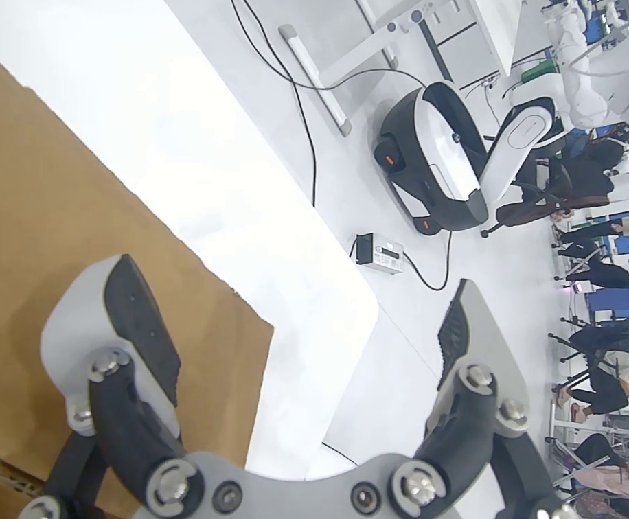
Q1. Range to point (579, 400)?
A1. Its depth is about 11.5 feet.

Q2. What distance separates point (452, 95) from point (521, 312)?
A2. It comes to 7.6 feet.

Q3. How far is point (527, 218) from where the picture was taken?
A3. Somewhere near 7.8 feet.

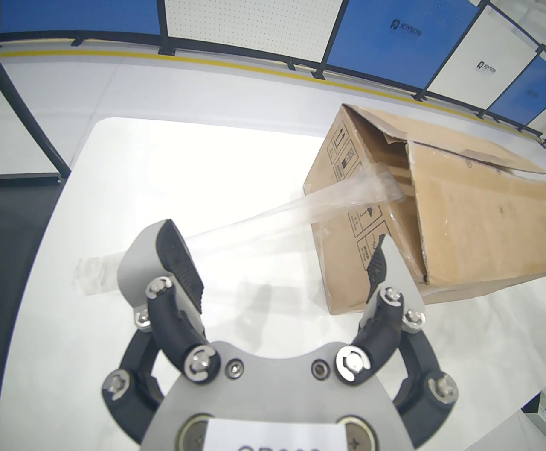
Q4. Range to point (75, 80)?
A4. Its depth is about 4.2 feet.

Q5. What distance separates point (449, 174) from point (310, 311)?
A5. It comes to 0.7 feet.

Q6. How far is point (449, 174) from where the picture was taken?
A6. Somewhere near 0.6 feet.

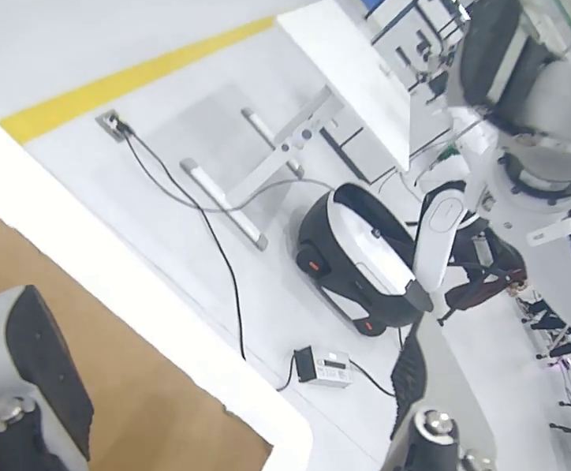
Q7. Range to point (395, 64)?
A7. Its depth is about 8.4 feet.

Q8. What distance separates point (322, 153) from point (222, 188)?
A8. It comes to 3.9 feet.

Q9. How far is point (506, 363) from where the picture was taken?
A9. Somewhere near 11.2 feet.

